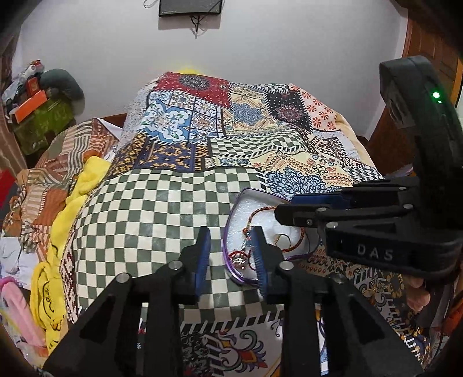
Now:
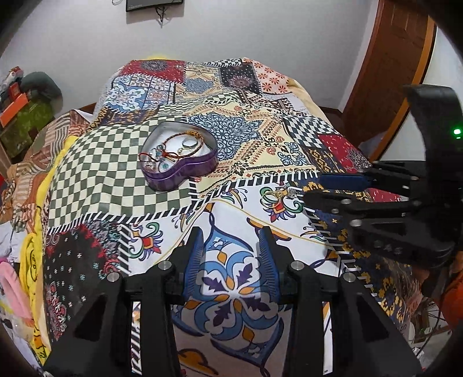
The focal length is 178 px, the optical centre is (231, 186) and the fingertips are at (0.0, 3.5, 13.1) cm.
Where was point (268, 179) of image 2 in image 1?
[364, 274]
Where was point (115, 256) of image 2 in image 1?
[209, 374]
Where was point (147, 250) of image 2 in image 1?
[247, 364]
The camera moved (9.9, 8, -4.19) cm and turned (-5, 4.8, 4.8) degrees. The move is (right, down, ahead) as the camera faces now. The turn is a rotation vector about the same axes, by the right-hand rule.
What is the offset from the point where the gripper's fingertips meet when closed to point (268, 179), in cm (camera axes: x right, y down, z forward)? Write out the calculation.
In image 1: (364, 274)
Lens distortion: too large to triangulate
Estimated depth ≈ 19.8 cm
Right of the camera = (x − centre x) × depth / focal length = (268 − 231) × 19.8 / 178 = 4.1 cm
Down from the camera = (y − centre y) × depth / focal length = (179 − 186) × 19.8 / 178 = -0.8 cm
From the fingertips = (right, down, depth) − fingertips = (4.1, -0.8, 19.8) − (0.0, 3.5, 13.1) = (4.1, -4.3, 6.7) cm
Between the fingers? no
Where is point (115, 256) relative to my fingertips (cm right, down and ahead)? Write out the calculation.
In image 1: (209, 374)
Lens distortion: too large to triangulate
Estimated depth ≈ 13.6 cm
Right of the camera ≈ -11.2 cm
Down from the camera ≈ 6.7 cm
From the fingertips = (right, down, depth) − fingertips = (-11.2, 6.7, 13.6) − (0.0, 3.5, 13.1) = (-11.2, 3.2, 0.5) cm
Between the fingers? no
